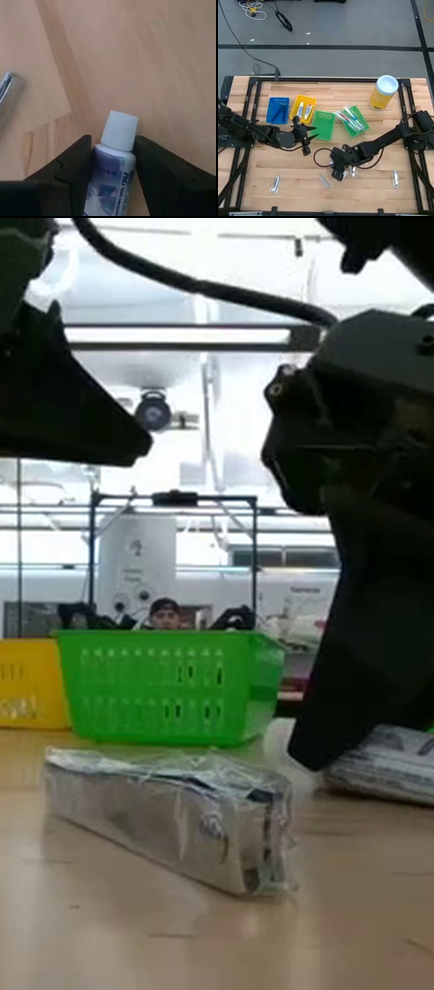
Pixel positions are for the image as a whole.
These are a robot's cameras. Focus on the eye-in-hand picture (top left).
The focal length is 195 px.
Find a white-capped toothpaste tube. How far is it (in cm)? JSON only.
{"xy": [110, 159], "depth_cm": 8.3}
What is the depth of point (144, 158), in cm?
8.9
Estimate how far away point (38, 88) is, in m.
0.11
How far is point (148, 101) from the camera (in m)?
0.09
